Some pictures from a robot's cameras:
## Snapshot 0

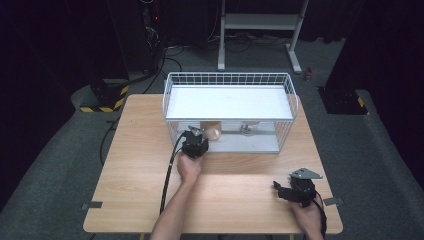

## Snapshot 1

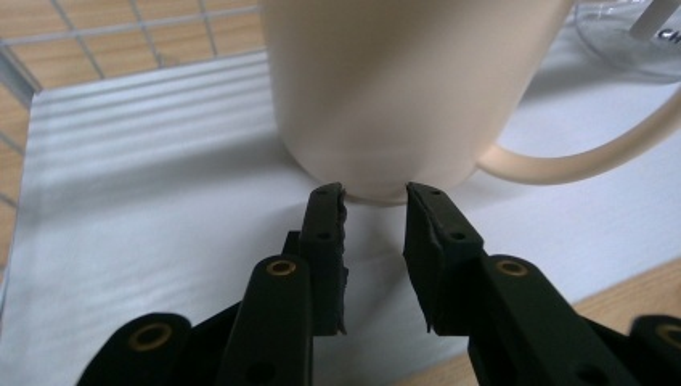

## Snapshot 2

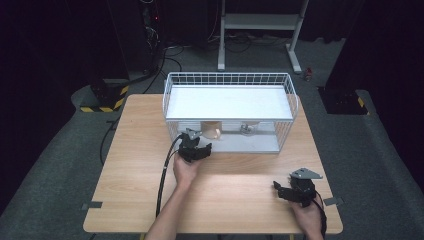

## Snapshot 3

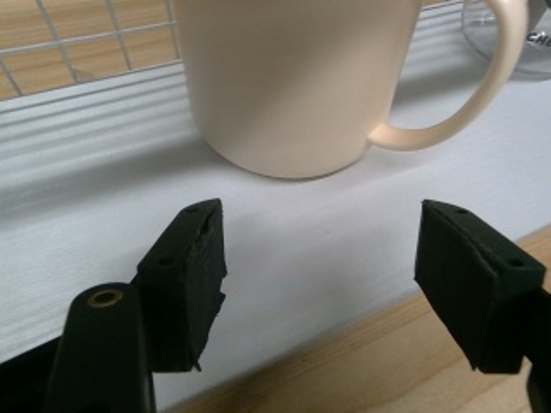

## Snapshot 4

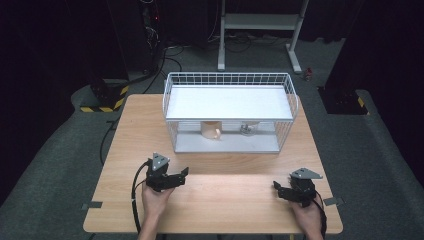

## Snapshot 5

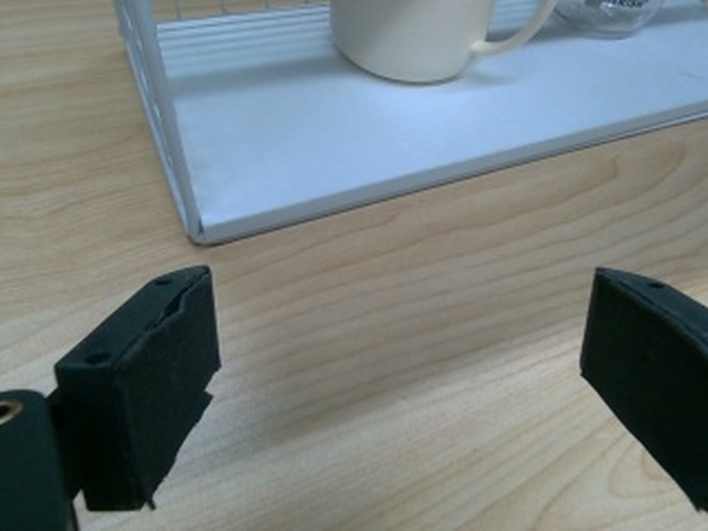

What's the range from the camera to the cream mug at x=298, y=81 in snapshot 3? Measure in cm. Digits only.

11.3

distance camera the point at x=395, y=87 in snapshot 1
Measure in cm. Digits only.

8.4

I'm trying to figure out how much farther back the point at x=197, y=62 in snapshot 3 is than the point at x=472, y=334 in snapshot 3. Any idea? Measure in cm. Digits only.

4.9

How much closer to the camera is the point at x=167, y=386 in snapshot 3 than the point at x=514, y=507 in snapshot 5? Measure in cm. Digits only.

3.8

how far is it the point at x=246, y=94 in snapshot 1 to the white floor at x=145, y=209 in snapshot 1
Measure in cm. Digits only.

6.4

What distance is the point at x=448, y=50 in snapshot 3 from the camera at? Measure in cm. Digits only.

20.9

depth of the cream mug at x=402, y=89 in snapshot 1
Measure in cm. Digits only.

8.4

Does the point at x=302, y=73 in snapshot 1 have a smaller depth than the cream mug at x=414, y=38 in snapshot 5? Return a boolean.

True

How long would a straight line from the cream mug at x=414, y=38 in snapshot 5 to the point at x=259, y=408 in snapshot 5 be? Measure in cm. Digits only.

18.2

